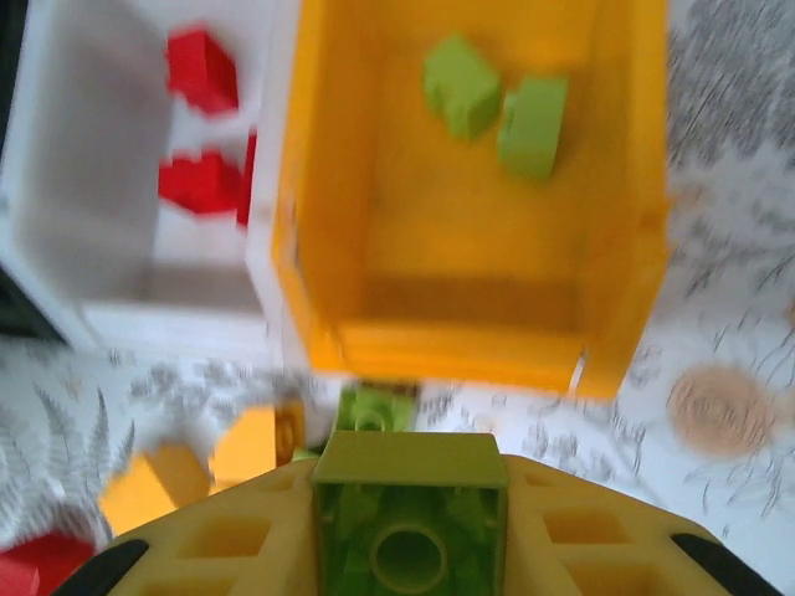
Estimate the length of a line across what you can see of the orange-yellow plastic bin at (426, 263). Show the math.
True span: about 12.0 cm
Edge pixels: (278, 199), (663, 199)
Span in pixels = 663 - 278 = 385 px
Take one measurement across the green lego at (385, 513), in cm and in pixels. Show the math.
True span: about 2.8 cm
Edge pixels: (316, 513), (506, 513)
Span in pixels = 506 - 316 = 190 px
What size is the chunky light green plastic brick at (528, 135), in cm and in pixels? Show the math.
True span: about 4.0 cm
Edge pixels: (521, 175), (539, 79)
Span in pixels = sqrt((539 - 521)^2 + (175 - 79)^2) = 98 px
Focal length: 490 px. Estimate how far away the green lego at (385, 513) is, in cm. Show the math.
Depth = focal length * true span / span in pixels = 490 * 2.8 / 190 = 7.2 cm
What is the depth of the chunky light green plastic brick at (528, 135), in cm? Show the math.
Depth = focal length * true span / span in pixels = 490 * 4.0 / 98 = 20.0 cm
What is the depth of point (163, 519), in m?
0.069
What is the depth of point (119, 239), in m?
0.231
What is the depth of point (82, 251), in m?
0.210
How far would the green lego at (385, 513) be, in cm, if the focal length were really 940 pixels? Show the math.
Depth = focal length * true span / span in pixels = 940 * 2.8 / 190 = 13.9 cm
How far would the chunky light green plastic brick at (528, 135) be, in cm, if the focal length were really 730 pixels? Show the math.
Depth = focal length * true span / span in pixels = 730 * 4.0 / 98 = 29.8 cm
